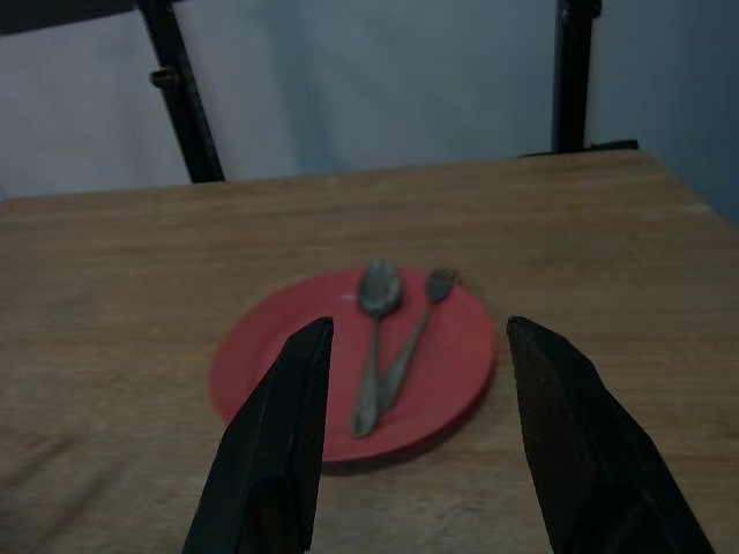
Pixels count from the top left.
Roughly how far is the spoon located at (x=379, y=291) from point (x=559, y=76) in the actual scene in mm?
738 millimetres.

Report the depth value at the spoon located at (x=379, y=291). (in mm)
379 millimetres.

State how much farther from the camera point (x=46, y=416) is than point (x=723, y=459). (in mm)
117 millimetres.

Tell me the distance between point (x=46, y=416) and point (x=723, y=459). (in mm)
424 millimetres.

